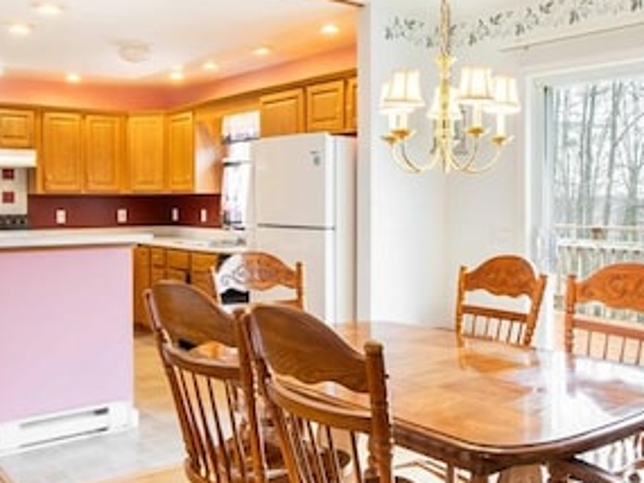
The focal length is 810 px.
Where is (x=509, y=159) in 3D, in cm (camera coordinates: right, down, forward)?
(106, -45, 466)

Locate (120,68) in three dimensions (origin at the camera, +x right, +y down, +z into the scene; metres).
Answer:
(-1.69, -1.43, 6.99)

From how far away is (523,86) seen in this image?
4583 millimetres

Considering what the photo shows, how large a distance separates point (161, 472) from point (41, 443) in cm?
82

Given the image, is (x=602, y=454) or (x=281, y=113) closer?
(x=602, y=454)

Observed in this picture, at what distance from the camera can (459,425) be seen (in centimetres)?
184

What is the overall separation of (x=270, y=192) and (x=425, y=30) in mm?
1397

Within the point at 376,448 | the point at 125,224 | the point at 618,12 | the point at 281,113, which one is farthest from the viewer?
the point at 125,224

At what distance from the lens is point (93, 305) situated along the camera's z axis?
14.1 ft

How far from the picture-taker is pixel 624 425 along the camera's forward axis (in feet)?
6.11

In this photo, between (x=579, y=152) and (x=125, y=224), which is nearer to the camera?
(x=579, y=152)

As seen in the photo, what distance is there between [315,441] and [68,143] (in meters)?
6.35

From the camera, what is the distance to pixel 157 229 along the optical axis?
8.46 meters

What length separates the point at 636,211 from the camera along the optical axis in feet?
13.9

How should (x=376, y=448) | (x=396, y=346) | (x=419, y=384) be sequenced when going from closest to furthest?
(x=376, y=448) < (x=419, y=384) < (x=396, y=346)

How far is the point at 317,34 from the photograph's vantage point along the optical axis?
5.58 m

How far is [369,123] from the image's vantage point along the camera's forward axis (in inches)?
184

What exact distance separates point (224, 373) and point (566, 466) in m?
0.87

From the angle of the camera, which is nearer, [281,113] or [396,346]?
[396,346]

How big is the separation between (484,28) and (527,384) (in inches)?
119

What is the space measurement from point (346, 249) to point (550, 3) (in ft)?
5.64

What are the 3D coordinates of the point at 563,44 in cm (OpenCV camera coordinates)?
(125, -101, 435)

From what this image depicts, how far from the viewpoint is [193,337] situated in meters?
2.18
